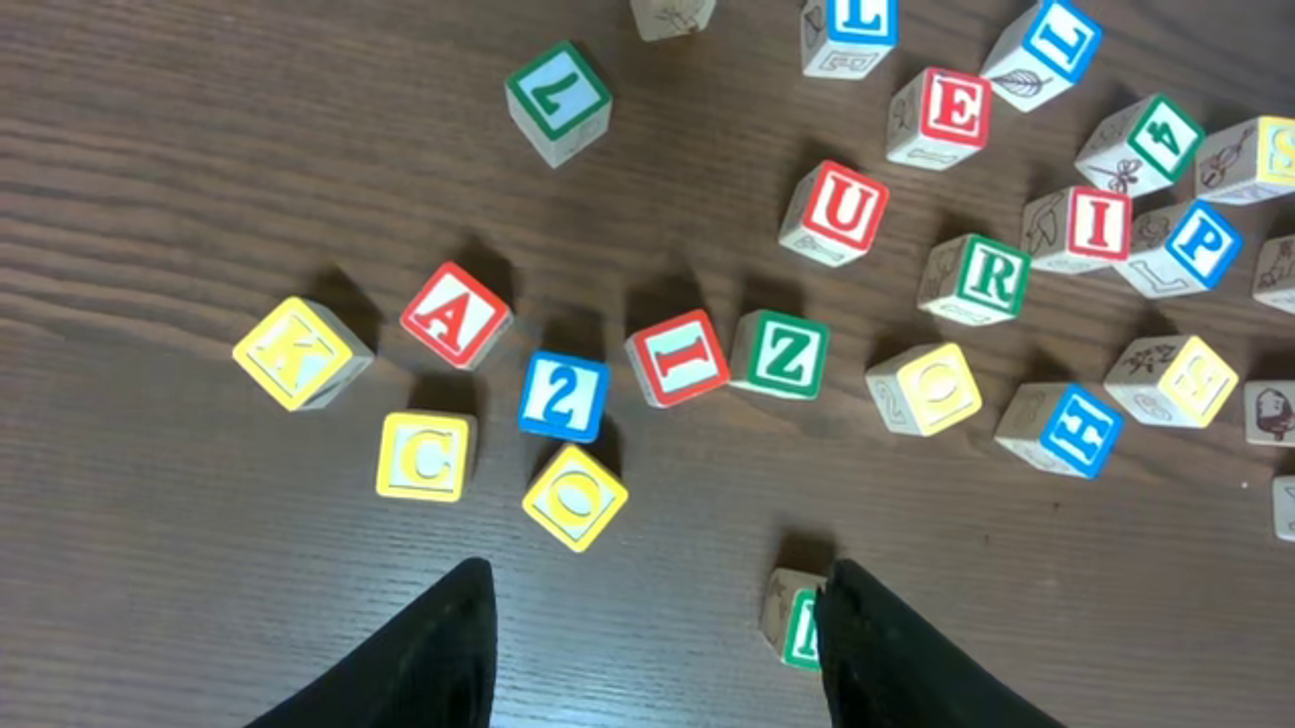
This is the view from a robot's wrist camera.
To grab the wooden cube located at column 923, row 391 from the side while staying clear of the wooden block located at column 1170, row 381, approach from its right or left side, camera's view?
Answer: Left
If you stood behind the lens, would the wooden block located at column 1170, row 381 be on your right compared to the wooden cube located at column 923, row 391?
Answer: Yes
